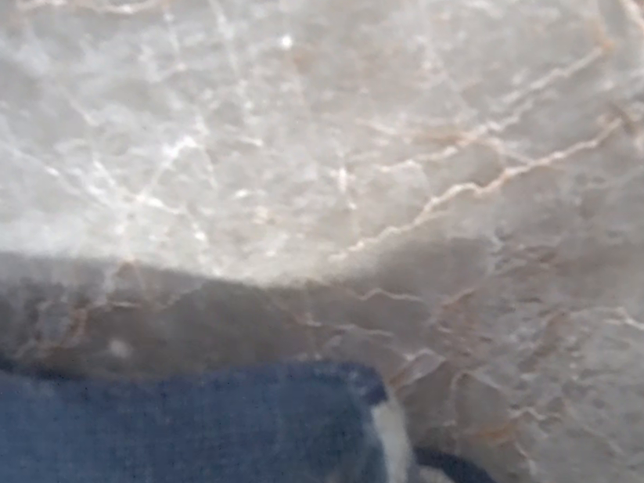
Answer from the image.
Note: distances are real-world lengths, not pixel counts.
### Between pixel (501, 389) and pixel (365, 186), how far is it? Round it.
4 cm

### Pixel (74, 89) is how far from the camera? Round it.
10 cm

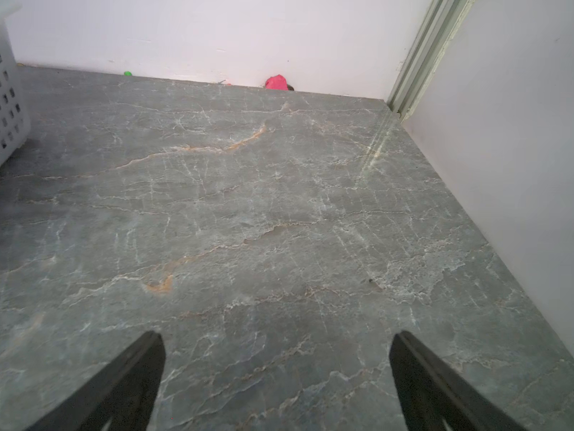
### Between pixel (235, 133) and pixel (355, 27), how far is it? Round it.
21 cm

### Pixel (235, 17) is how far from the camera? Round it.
31 cm

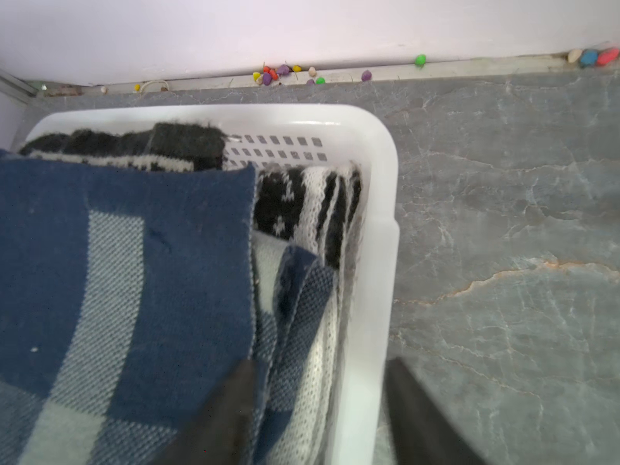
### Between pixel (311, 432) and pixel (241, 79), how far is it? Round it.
35 cm

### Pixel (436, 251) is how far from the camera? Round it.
21 cm

